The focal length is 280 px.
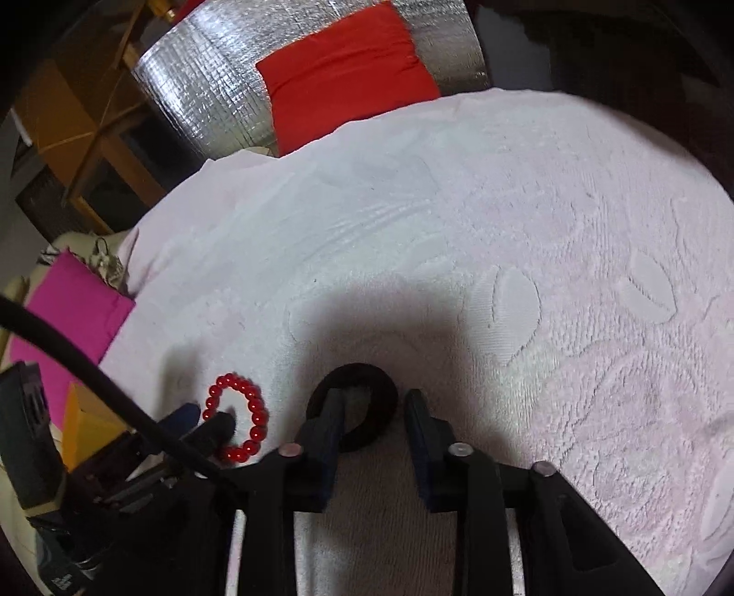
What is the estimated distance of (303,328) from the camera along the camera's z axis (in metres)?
0.178

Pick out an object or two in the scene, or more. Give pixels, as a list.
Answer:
- black ring-shaped band (367, 407)

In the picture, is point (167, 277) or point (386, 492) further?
point (167, 277)

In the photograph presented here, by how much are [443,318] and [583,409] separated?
0.086 meters

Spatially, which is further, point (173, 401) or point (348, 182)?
point (348, 182)

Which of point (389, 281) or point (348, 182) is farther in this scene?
point (348, 182)

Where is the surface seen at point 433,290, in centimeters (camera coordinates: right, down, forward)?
(3.5, -1.9, 15.7)

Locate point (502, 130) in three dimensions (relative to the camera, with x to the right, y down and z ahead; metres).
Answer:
(0.145, -0.214, 0.234)

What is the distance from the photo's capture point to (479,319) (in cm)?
13.8

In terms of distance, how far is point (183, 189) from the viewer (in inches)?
18.79

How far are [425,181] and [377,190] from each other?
0.149ft

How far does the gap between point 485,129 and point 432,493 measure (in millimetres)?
342

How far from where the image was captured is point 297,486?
0.227ft

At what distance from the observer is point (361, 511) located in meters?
0.108

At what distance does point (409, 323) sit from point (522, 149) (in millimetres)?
214

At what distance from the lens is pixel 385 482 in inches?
4.41

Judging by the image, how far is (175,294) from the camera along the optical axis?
1.055 ft

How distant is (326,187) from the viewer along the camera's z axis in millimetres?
284
